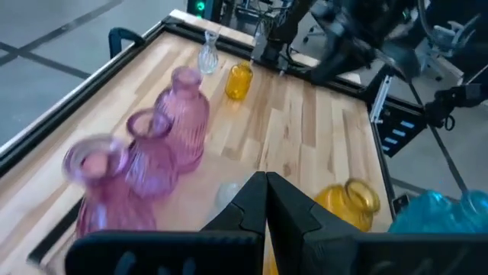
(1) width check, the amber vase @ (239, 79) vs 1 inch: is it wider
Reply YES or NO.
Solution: YES
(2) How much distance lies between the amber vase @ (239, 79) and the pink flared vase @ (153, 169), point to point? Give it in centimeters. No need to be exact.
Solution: 45 centimeters
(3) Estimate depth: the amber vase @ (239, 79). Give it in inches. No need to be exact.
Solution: 25 inches
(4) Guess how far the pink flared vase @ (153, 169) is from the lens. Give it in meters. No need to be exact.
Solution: 0.23 meters
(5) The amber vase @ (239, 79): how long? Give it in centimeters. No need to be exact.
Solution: 10 centimeters
